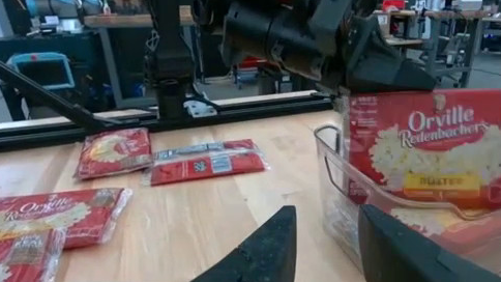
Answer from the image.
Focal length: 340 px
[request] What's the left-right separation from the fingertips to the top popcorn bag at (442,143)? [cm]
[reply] right 11.7 centimeters
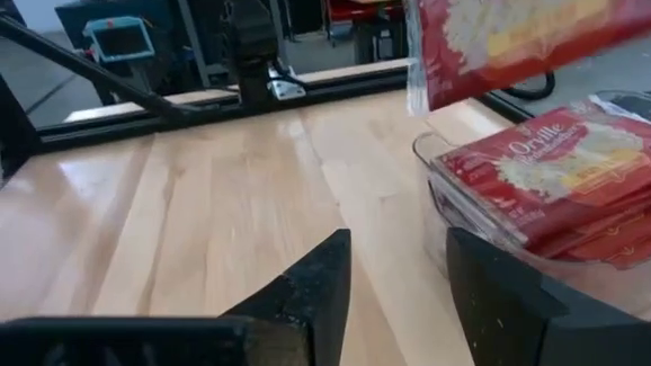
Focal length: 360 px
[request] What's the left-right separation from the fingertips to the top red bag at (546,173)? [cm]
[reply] right 11.4 centimeters
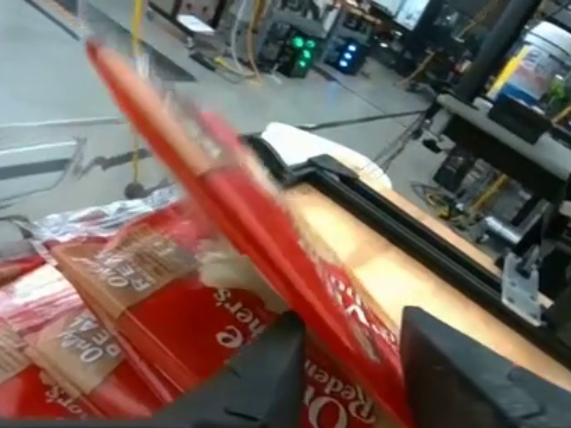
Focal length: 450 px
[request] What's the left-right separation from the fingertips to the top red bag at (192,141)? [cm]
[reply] left 3.7 centimeters
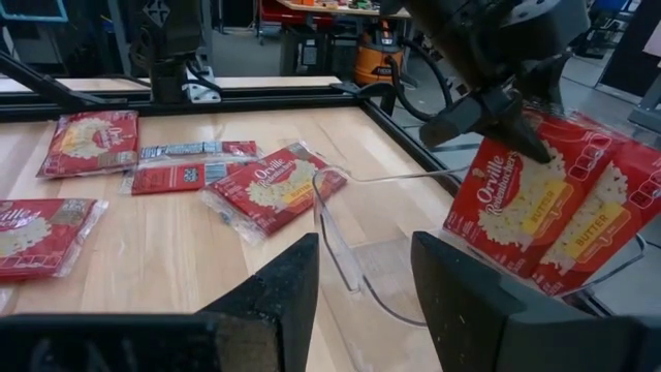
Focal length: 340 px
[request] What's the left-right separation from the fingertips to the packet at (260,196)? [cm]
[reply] left 9.5 centimeters
